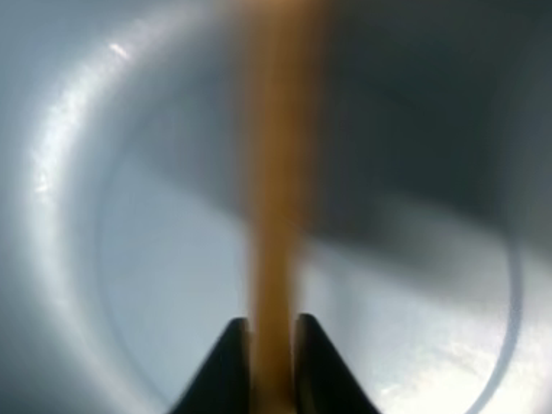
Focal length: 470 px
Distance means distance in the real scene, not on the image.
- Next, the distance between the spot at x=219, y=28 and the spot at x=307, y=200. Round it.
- 5cm
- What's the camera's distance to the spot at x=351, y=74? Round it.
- 11cm
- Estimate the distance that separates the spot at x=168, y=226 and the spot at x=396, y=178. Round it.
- 6cm
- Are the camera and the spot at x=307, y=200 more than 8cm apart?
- yes
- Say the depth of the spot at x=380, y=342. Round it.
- 12cm
